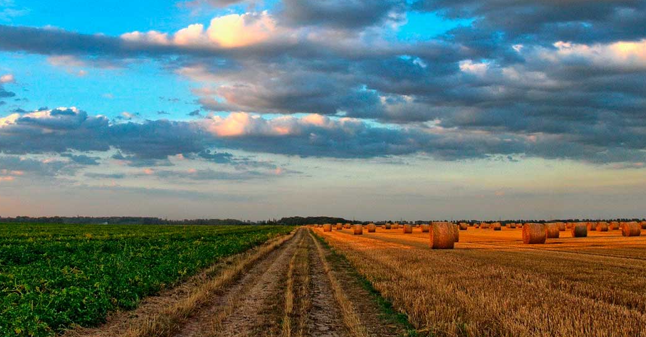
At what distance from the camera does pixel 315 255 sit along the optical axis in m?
32.9

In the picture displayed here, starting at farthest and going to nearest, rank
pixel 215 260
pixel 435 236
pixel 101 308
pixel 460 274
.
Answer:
1. pixel 435 236
2. pixel 215 260
3. pixel 460 274
4. pixel 101 308

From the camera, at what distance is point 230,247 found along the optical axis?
115 ft

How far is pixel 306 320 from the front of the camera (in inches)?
461

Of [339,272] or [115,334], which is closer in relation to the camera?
[115,334]

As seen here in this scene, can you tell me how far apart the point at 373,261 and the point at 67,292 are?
15.0m

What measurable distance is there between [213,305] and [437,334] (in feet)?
21.0

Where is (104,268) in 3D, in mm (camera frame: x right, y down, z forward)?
(-8005, 3681, 19166)

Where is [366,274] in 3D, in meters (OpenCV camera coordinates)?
(1.59, 3.95, 19.98)

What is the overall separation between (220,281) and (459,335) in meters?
10.2

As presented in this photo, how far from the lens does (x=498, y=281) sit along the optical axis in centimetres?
1694

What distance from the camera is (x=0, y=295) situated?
13101 mm

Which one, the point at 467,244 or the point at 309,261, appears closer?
the point at 309,261

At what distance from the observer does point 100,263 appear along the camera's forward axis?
21966mm

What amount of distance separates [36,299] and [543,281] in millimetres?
14258

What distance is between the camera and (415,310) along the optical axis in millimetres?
12228

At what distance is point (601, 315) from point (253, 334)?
6.96m

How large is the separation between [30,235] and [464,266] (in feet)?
156

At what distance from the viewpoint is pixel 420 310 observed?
40.2 feet

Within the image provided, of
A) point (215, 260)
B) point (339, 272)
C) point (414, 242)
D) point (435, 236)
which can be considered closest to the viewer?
point (339, 272)

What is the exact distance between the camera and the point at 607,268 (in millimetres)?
21798

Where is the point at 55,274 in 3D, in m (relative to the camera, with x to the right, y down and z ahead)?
(-8.82, 3.50, 17.16)
